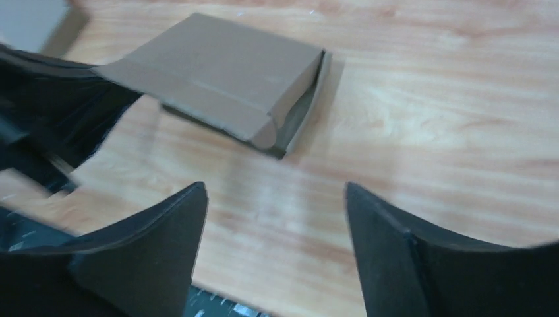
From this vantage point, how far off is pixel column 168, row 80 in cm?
The distance between the lens and pixel column 168, row 80 is 18.4cm.
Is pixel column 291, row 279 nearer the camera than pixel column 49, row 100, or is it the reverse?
Between pixel column 291, row 279 and pixel column 49, row 100, the lens is nearest to pixel column 49, row 100.
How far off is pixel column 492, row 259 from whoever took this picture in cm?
Measured from the camera, pixel column 492, row 259 is 4.7cm away.
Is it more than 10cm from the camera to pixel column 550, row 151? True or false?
True.
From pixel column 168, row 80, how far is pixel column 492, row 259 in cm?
The vector from pixel column 168, row 80 to pixel column 492, row 259 has a length of 18.6cm.
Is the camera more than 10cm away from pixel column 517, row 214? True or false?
True.
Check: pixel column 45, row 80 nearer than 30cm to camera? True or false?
True.
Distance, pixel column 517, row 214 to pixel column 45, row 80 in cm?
Measured in 3D, the distance from pixel column 517, row 214 to pixel column 45, row 80 is 30.6cm.
